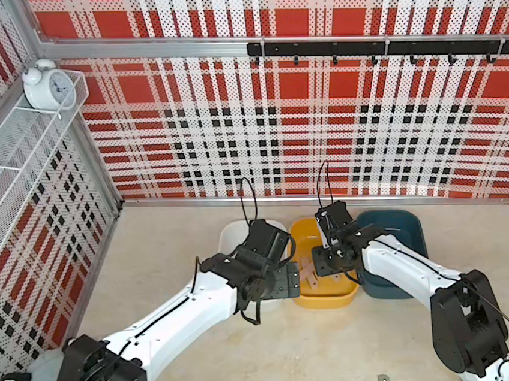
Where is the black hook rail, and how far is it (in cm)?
(373, 48), 90.6 cm
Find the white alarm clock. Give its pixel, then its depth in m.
(46, 87), 0.810 m
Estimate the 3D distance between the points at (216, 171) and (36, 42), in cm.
49.2
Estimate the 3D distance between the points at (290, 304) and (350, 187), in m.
0.432
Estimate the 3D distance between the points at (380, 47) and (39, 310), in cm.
90.6
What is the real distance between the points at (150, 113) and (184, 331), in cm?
72.2
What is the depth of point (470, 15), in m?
0.893
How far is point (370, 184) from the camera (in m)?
1.273
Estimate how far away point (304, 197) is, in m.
1.297
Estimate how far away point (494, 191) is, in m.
1.269
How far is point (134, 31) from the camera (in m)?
0.907
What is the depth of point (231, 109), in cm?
106.9
